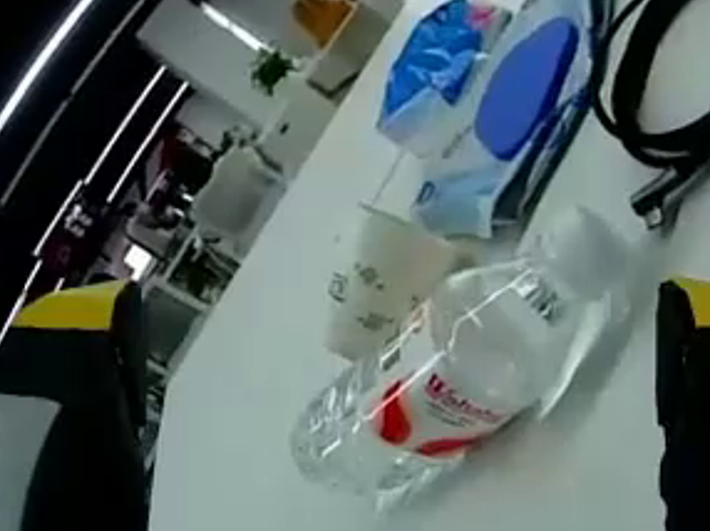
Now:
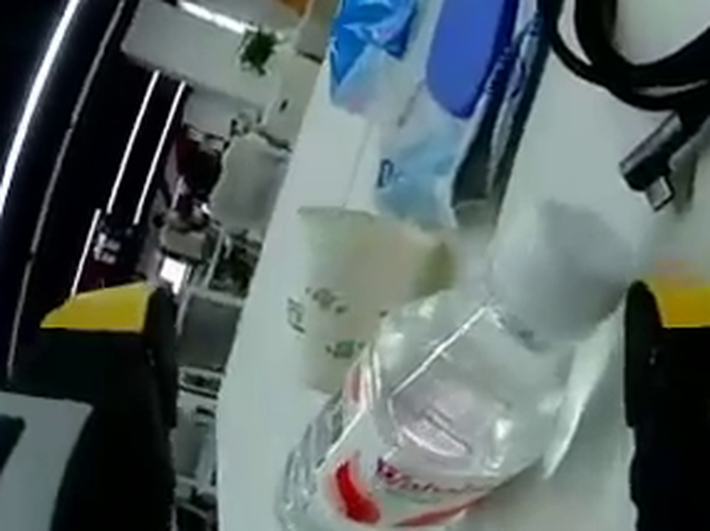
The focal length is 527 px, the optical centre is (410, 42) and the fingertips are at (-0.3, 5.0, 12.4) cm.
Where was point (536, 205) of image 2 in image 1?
[575, 207]
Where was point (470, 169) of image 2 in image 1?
[508, 196]
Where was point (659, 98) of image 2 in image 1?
[661, 158]
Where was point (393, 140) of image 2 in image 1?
[437, 167]
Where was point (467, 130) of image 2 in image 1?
[509, 167]
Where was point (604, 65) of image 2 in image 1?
[628, 130]
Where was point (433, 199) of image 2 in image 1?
[476, 212]
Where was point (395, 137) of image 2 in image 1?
[439, 165]
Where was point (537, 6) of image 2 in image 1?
[584, 82]
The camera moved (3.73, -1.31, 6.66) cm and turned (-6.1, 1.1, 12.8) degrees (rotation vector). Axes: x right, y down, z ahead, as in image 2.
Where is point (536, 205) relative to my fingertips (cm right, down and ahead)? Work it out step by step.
In image 1: (575, 207)
Lens distortion: noticeable, but triangulation still works here
Corrected for the turn = (575, 207) rotated by (6.1, -1.1, -12.8) degrees = (586, 109)
Parallax in y = 109 - 205 = -96 px
Pixels from centre = 109 - 42 = 67 px
Depth = (focal length × move down - pixels from centre × move ahead) / parallax = (527 × (-1.31) - 67 × 6.66) / (-96) = (-690.37 - 446.22) / (-96) = -1136.59 / (-96) = 11.8 cm
Right of the camera ≈ 3.0 cm
Down from the camera ≈ 3.9 cm
From the fingertips = (right, down, depth) - fingertips = (3.0, 3.9, 11.8) - (-0.3, 5.0, 12.4) = (3.3, -1.1, -0.6) cm
Between the fingers? maybe
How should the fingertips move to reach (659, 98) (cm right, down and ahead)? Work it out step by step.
In image 1: (661, 158)
Lens distortion: too large to triangulate
Estimated depth ≈ 13.8 cm
Right of the camera ≈ 7.1 cm
Down from the camera ≈ 1.6 cm
From the fingertips = (right, down, depth) - fingertips = (7.1, 1.6, 13.8) - (-0.3, 5.0, 12.4) = (7.4, -3.4, 1.4) cm
Between the fingers? no
